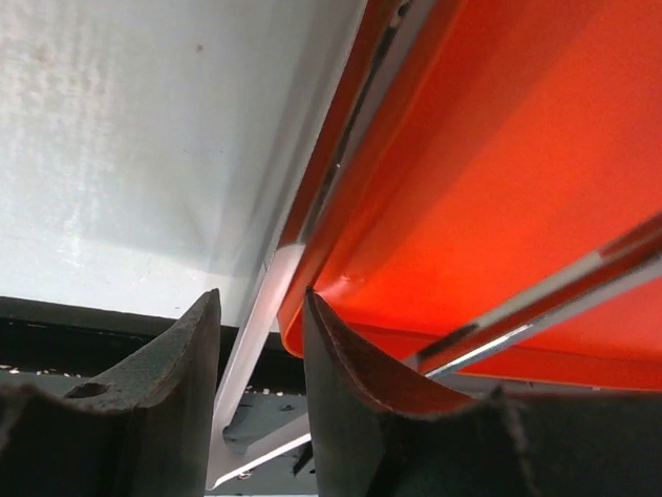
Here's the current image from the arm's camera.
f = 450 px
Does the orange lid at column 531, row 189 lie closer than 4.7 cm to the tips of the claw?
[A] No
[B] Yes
[A] No
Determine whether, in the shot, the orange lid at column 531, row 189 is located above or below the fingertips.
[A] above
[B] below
[A] above
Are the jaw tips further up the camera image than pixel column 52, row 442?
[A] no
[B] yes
[B] yes
